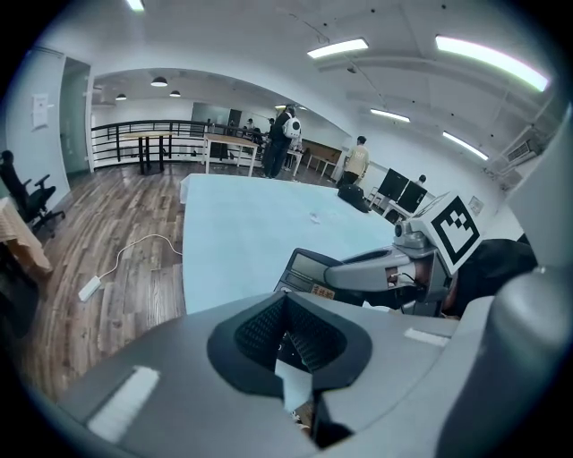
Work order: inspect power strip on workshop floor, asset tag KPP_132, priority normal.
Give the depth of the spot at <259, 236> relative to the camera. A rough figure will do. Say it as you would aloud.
one foot
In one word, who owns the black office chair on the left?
Unknown
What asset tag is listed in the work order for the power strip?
The asset tag listed is KPP_132.
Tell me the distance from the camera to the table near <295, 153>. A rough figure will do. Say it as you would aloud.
twelve feet
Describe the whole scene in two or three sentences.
This is a wide-angle view of a bright indoor workspace, with robotic gripper parts in the foreground and a large pale blue tabletop ahead. Several people are standing in the background near other tables and a railing. Long ceiling lights run overhead, and computer monitors are visible on the right.
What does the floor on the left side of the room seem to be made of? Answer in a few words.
Wood or wood-look planks
